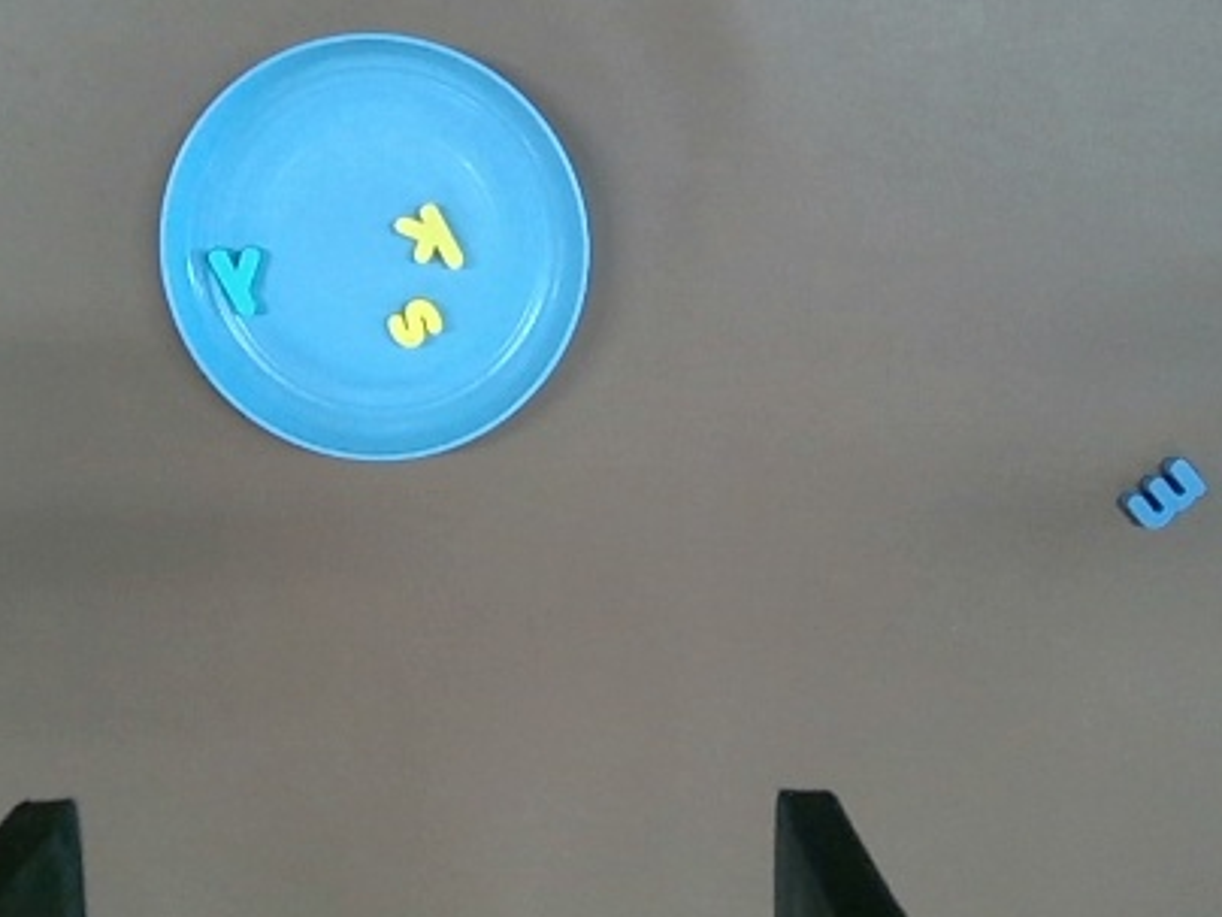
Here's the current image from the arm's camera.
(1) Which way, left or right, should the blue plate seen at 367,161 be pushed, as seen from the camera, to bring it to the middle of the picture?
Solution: right
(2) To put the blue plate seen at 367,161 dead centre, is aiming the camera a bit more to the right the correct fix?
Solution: no
